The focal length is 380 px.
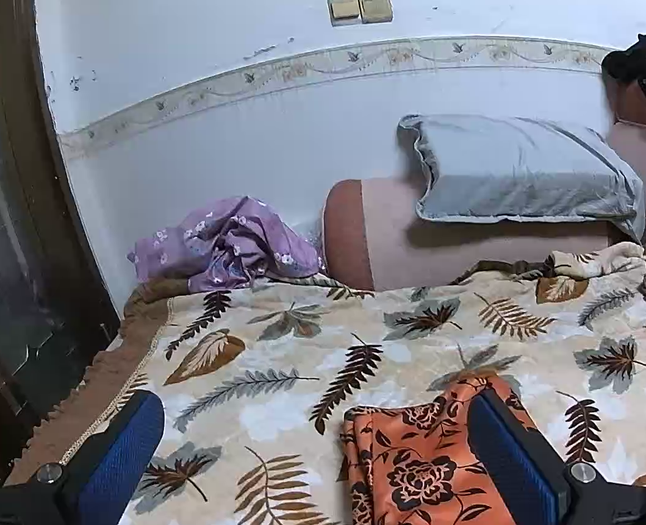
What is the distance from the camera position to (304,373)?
62.6cm

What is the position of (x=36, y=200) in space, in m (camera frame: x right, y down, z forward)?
(-0.909, -0.216, 0.931)

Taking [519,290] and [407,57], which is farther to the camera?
[407,57]

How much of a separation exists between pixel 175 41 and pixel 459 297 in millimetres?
1090

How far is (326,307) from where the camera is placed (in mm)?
786

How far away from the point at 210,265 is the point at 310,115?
1.704 feet

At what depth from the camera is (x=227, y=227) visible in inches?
33.02

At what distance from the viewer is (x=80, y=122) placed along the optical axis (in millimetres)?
1073

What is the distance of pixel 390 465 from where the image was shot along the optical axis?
1.173 ft

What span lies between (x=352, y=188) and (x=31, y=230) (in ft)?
3.25

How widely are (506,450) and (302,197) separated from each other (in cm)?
107.1

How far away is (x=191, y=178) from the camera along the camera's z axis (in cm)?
112.8

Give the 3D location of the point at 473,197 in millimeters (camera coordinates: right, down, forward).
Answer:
(317, -140, 738)

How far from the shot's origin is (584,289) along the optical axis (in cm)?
69.1

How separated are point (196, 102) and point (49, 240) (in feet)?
2.14

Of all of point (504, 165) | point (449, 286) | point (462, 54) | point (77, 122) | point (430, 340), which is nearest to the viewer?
point (430, 340)

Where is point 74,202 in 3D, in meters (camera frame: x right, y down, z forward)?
(-0.856, -0.224, 1.083)

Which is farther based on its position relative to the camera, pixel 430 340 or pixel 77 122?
pixel 77 122

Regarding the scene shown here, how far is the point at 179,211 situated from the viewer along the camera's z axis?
1.17 meters

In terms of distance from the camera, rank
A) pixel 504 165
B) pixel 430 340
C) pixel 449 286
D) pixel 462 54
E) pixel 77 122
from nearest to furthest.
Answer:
pixel 430 340
pixel 504 165
pixel 449 286
pixel 462 54
pixel 77 122

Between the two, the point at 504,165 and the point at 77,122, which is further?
the point at 77,122

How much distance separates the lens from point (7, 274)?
31.39 inches

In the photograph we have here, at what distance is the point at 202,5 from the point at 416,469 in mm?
1253
